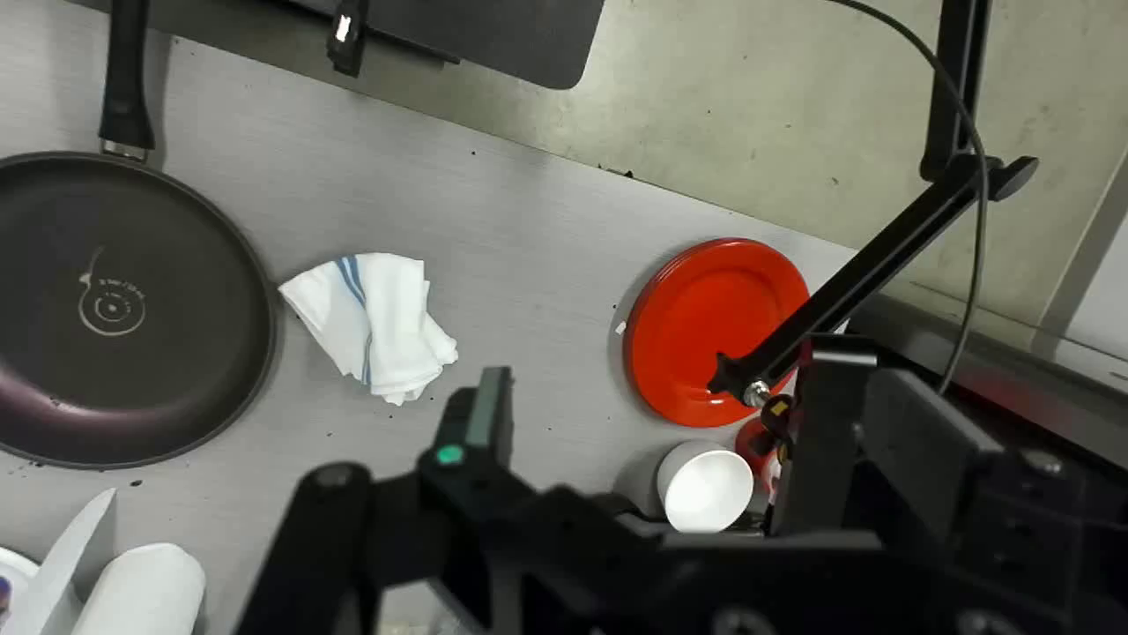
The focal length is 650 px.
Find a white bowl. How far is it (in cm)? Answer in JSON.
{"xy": [705, 486], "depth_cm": 80.7}
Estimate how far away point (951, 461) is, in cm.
12.8
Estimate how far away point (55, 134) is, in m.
0.54
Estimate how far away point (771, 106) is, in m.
1.58
